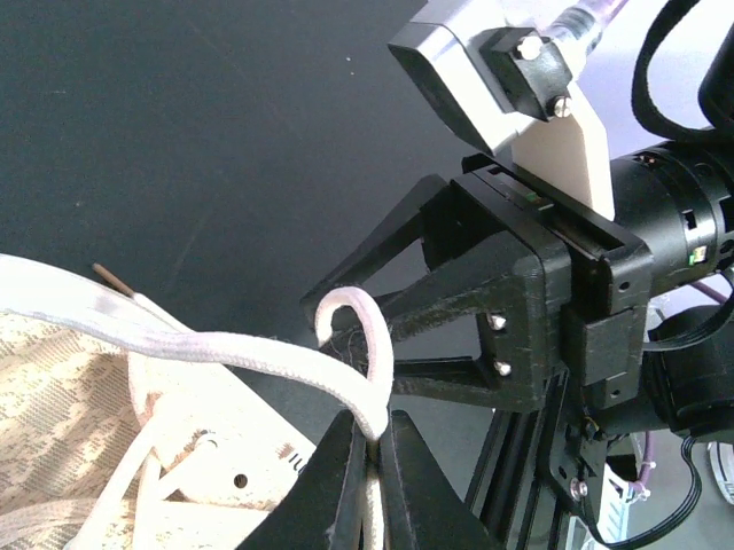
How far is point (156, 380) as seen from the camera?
0.459 ft

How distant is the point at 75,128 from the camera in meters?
0.199

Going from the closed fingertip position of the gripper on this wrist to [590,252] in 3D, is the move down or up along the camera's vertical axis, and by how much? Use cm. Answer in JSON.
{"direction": "up", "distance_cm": 4.1}

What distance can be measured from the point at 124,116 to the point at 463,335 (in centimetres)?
25.0

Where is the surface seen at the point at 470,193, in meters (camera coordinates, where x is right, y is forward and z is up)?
(0.037, 0.162, 0.031)

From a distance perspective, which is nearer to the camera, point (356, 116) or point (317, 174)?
point (317, 174)

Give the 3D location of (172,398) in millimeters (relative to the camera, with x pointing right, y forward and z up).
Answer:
(-60, 138, -37)

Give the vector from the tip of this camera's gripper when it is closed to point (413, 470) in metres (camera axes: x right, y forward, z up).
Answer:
(0.006, -0.031, 0.005)

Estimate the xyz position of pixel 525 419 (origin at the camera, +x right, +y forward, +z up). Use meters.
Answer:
(0.121, 0.345, -0.109)

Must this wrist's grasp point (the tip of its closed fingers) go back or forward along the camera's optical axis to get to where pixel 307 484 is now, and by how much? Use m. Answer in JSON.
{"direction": "back", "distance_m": 0.034}

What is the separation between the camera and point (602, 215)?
134 millimetres

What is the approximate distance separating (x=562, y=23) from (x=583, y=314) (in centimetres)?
7.8

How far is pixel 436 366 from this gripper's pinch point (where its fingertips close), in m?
0.071

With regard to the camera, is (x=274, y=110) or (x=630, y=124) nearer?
(x=274, y=110)

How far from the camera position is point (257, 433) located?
0.154 metres

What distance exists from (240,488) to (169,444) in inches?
1.05

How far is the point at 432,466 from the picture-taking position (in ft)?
0.218

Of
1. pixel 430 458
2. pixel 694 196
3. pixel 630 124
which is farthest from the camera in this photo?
pixel 630 124

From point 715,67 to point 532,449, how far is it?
0.874 ft

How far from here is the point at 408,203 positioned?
7.16 inches

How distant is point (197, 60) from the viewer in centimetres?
25.9

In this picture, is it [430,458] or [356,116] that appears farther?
[356,116]

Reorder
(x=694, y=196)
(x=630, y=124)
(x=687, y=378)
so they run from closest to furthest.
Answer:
(x=694, y=196), (x=687, y=378), (x=630, y=124)

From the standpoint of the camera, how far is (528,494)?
1.015 ft

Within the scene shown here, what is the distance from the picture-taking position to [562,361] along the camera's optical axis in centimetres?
14.9

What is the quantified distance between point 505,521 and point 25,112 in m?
0.340

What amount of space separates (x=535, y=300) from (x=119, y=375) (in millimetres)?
129
